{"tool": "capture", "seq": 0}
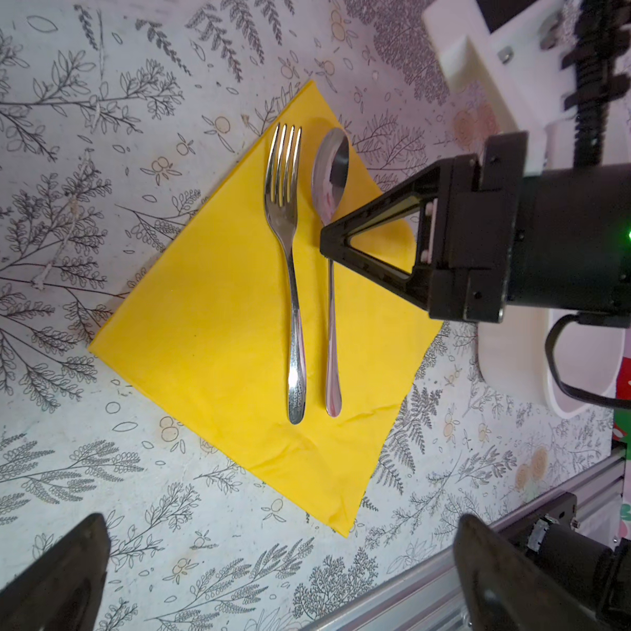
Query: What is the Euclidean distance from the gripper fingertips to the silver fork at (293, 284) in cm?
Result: 14.2
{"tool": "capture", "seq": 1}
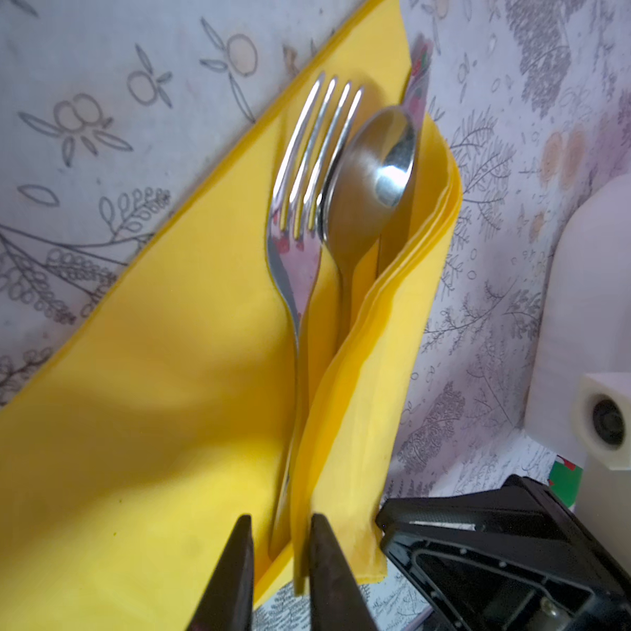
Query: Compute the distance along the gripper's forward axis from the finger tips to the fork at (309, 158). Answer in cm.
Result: 4.9
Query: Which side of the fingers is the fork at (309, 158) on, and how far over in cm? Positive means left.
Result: -0.9
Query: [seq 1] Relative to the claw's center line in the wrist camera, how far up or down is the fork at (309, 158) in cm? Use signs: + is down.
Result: -8.4
